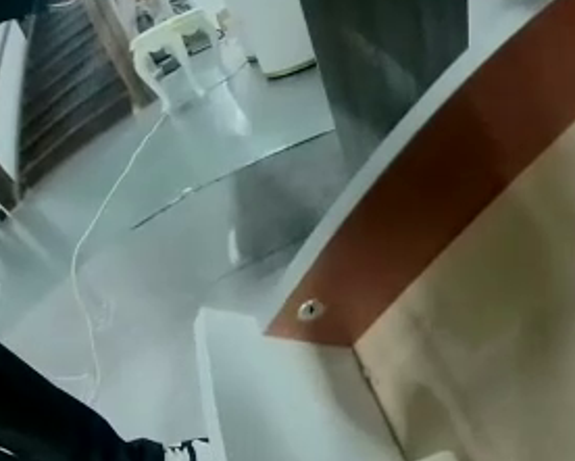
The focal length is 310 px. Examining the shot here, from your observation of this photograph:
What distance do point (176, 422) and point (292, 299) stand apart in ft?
2.907

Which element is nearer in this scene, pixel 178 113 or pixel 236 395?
pixel 236 395

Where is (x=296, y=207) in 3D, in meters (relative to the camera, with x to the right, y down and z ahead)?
(0.026, -0.066, 0.960)

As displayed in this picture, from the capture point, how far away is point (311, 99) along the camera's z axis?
1092mm

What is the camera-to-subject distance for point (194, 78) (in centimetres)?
213.1

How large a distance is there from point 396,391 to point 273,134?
36.44 inches

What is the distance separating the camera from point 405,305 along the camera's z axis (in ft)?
0.468

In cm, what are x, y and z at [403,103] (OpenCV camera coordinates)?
(25.3, -31.8, 74.4)

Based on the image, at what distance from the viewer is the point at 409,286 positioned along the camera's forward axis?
0.144 metres

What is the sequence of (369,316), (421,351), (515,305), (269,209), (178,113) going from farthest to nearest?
(178,113) → (269,209) → (369,316) → (421,351) → (515,305)

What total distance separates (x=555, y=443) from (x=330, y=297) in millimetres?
109

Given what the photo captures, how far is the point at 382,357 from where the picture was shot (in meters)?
0.145

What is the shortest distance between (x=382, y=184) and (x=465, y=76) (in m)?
0.044

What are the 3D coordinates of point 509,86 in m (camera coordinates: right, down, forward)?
(0.068, -0.054, 0.090)

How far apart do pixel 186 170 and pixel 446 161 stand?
1.038 meters

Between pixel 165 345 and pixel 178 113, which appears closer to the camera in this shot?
pixel 165 345

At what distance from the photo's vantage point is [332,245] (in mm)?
119

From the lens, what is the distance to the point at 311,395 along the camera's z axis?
12.7cm

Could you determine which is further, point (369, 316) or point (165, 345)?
point (165, 345)

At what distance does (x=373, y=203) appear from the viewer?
11.2 cm

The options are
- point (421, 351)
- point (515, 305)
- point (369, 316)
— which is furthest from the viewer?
point (369, 316)

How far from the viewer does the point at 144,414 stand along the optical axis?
878 mm

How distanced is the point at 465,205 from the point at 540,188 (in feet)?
0.107
